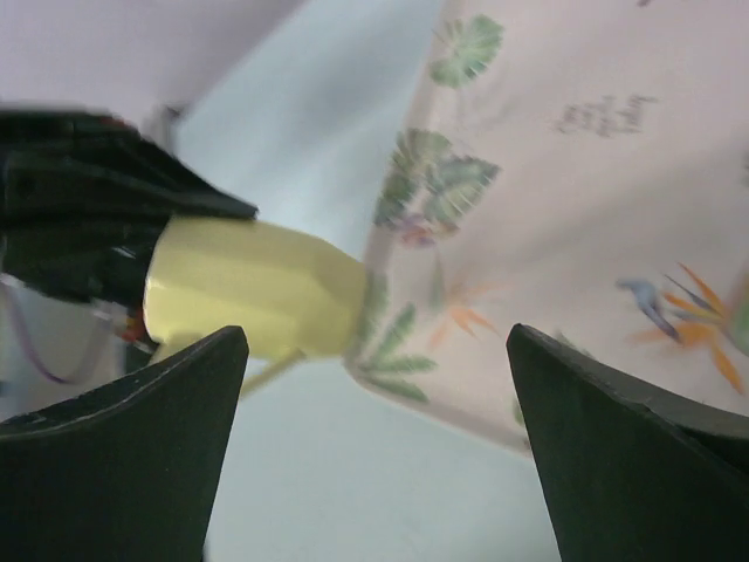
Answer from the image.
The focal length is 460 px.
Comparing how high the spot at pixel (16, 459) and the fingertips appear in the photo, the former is lower.
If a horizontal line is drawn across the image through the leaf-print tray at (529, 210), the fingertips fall below it.
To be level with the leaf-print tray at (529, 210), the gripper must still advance 17.0 cm.
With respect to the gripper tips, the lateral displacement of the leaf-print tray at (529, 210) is 11.0 cm to the right.
